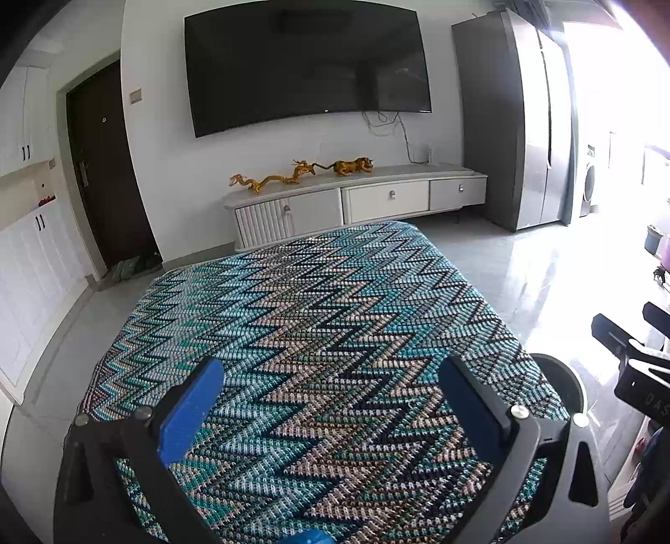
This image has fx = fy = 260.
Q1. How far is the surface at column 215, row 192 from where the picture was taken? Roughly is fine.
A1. 5 ft

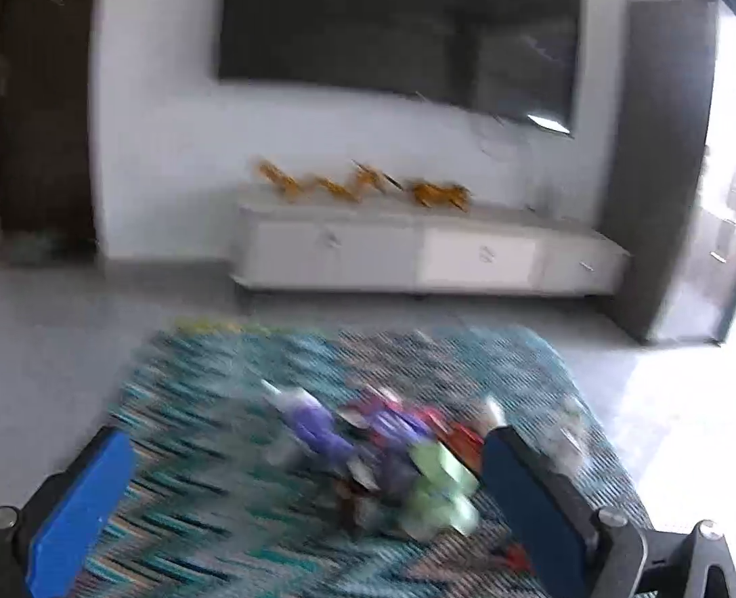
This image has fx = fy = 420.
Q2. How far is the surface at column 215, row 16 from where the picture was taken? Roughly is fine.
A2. 4 ft

